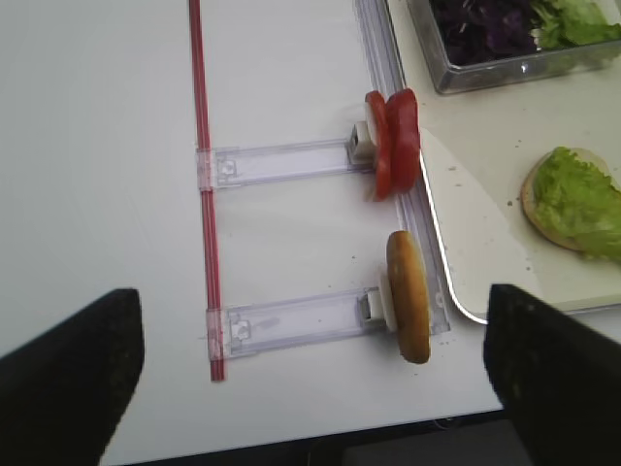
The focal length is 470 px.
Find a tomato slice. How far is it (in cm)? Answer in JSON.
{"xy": [402, 107], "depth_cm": 36.6}
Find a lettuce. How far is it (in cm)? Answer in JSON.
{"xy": [578, 201], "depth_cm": 37.6}
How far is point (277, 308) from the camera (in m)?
0.379
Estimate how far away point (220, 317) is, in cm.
37.4
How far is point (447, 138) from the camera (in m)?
0.429
